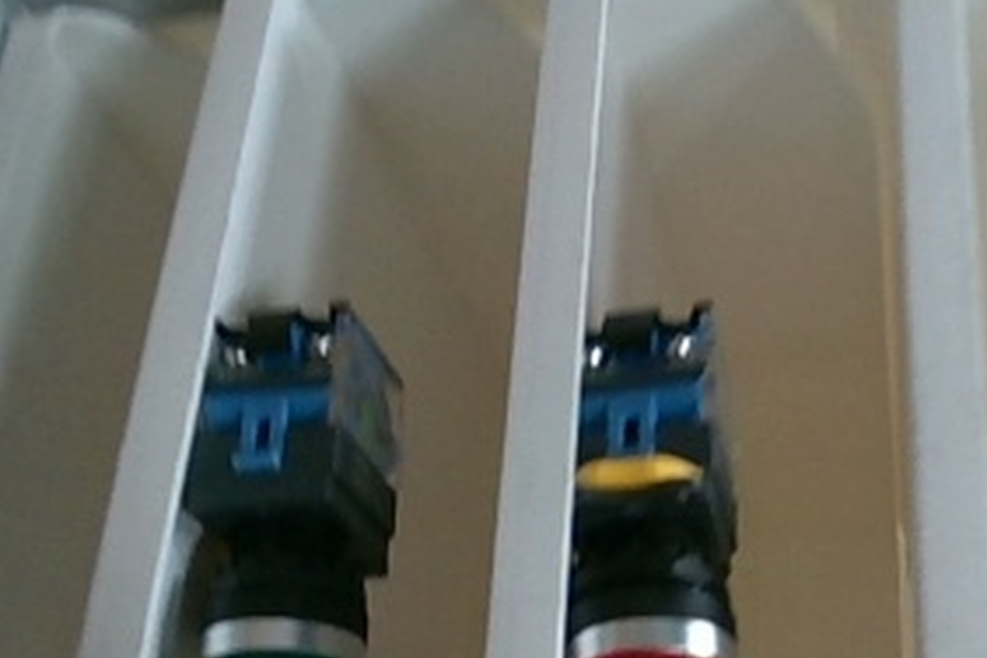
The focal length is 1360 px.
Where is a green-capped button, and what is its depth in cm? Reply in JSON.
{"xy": [288, 537], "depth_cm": 23.7}
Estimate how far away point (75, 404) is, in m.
0.281
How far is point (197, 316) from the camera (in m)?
0.242
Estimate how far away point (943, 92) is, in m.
0.246
